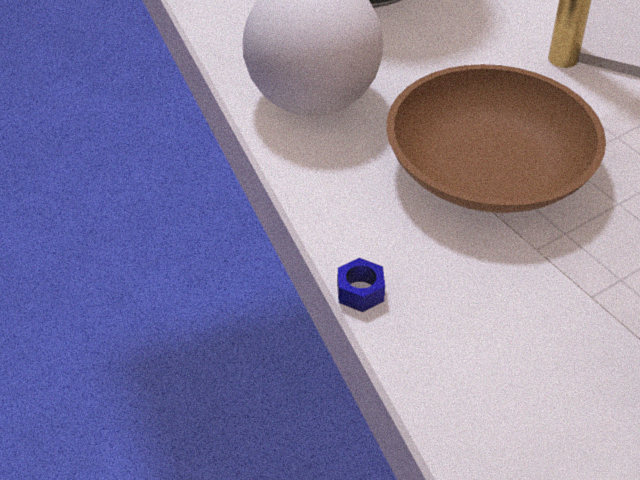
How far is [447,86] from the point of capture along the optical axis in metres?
0.440

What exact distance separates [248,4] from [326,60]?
0.365 feet

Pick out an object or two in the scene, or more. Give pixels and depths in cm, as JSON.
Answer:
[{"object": "bowl", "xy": [495, 137], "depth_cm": 43.4}, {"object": "ball", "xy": [312, 52], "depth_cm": 41.0}]

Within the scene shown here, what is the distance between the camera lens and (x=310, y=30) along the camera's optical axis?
1.340 feet

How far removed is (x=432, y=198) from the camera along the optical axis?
416 millimetres

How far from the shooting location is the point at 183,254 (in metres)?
1.281

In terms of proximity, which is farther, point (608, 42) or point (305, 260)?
point (608, 42)

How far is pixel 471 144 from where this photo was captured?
431mm

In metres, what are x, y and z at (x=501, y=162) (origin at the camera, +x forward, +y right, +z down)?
(0.424, 0.071, -0.030)

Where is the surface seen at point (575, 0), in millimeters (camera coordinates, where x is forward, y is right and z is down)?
(450, 106, -99)

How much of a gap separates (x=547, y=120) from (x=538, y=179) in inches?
1.24

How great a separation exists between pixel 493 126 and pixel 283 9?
0.320 ft

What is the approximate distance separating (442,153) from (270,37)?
81 mm

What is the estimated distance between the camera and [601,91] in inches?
18.24

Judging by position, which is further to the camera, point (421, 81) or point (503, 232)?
point (421, 81)

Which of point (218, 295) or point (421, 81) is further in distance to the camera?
point (218, 295)

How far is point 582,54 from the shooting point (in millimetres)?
473

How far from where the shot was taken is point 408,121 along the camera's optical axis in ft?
1.405
